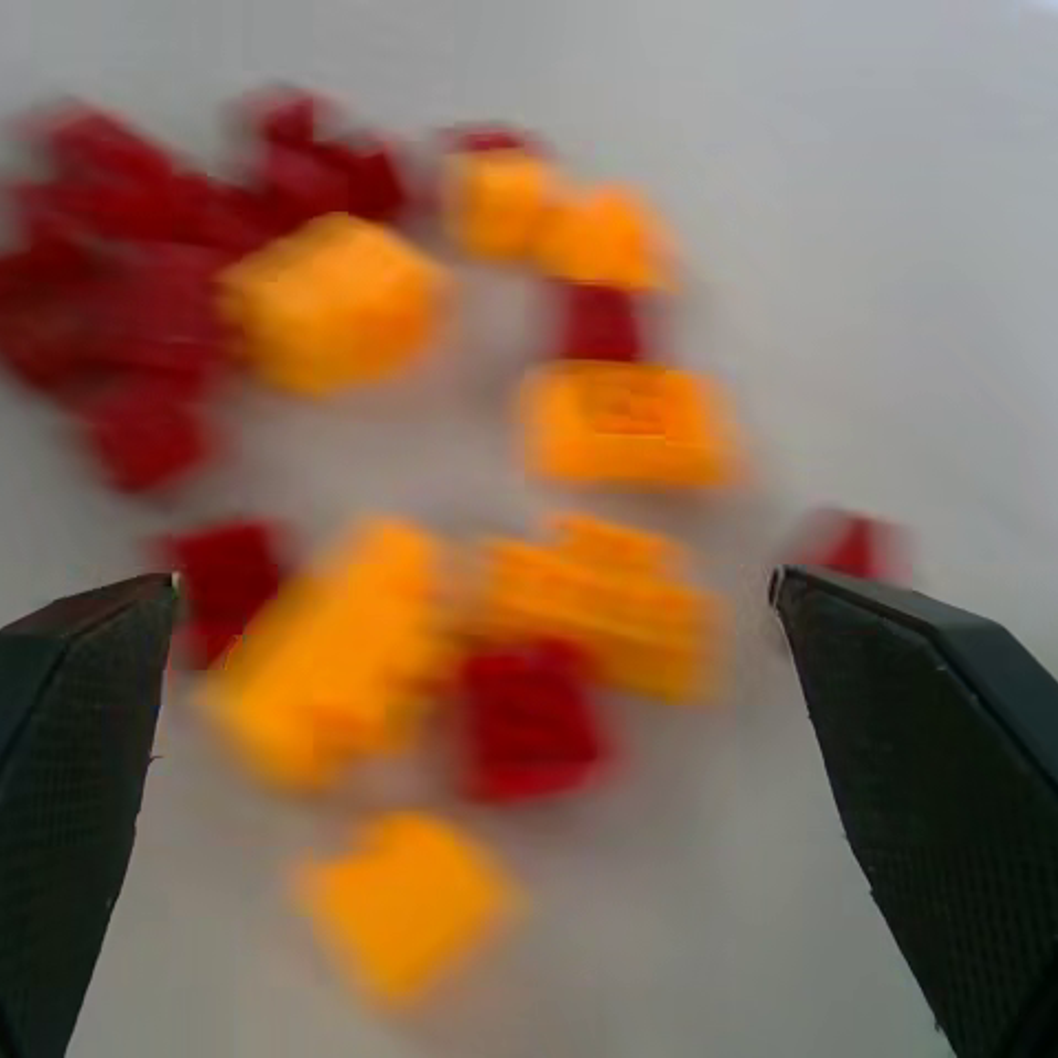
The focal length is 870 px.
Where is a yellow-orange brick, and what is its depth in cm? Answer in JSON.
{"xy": [333, 307], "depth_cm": 22.9}
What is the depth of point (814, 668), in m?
0.095
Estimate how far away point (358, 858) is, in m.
0.158
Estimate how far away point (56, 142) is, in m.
0.268
